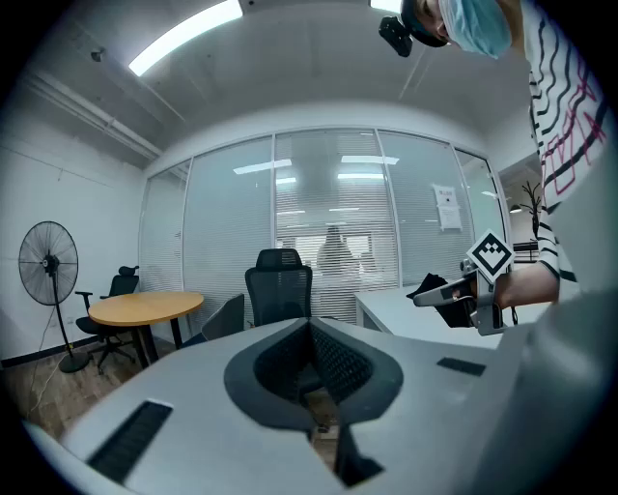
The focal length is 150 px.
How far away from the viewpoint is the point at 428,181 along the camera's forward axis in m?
1.215

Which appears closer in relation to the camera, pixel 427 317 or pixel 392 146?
pixel 427 317

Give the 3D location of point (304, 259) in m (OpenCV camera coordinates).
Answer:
(-0.037, 0.105, 1.237)

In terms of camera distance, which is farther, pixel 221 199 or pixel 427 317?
pixel 221 199

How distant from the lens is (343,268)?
1215 mm

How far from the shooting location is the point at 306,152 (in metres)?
1.308

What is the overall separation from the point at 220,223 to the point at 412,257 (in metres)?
1.853

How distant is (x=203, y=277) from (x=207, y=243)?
0.354 meters

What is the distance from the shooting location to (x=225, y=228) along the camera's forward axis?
1288mm

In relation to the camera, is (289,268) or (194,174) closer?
(289,268)

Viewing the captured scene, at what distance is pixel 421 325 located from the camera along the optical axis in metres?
0.470

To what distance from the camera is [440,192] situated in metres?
1.194

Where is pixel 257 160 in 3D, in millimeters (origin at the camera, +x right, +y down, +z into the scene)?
(-531, -891, 1330)

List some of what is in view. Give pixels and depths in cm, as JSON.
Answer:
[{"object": "chair", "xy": [281, 289], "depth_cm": 109.0}]

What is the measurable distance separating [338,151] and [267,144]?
2.454ft

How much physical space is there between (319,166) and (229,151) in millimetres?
1049

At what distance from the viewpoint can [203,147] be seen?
4.425 feet

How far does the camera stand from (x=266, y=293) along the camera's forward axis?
1054 mm
